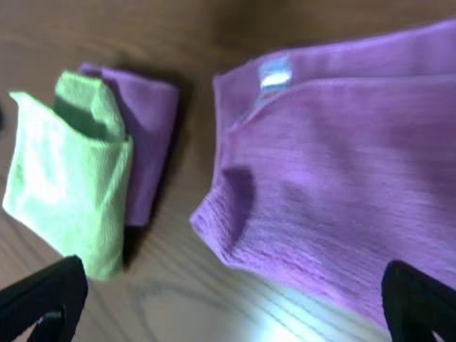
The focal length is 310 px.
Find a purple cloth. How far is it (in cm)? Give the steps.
Pixel: (357, 175)
Opposite edges: (328, 297), (371, 38)
Apparent span = sqrt((371 - 328)**2 + (297 - 38)**2) = 263 px
Real span ~ 15.6 cm
Distance = focal length * real span / apparent span = 310 * 15.6 / 263 = 18.4 cm
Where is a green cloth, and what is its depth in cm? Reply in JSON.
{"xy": [69, 169], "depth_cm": 25.0}
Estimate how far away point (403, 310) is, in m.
0.08
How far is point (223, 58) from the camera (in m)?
0.27
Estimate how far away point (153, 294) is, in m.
0.27
